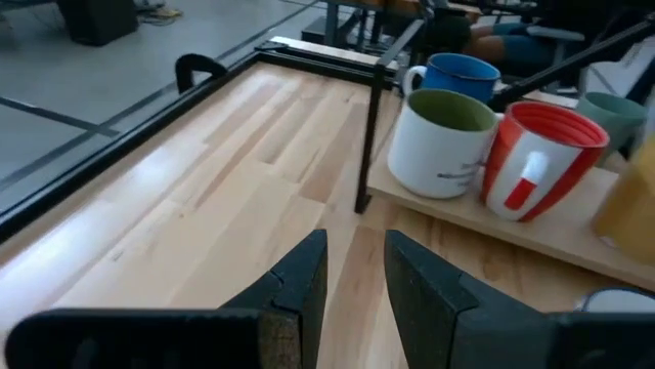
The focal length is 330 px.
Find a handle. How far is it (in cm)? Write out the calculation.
Pixel: (537, 162)
Endpoints: (513, 209), (542, 152)
Size in the image = √((542 - 513)² + (209 - 152)²) = 64 px
Actual size ≈ 5.6 cm
Distance from the camera = focal length · actual size / size in the image = 330 · 5.6 / 64 = 28.9 cm
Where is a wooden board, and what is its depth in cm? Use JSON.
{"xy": [558, 236], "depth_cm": 34.5}
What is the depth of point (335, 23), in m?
1.685
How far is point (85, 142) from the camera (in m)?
1.835
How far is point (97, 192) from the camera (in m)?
0.383
